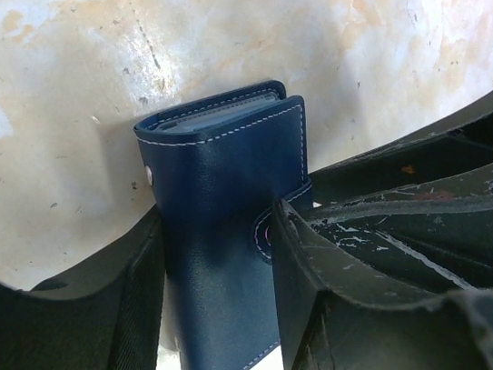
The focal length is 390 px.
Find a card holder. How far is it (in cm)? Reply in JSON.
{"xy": [222, 145], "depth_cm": 13.1}
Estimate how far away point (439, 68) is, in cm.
22.7
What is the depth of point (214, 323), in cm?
14.5
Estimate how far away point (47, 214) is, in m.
0.13
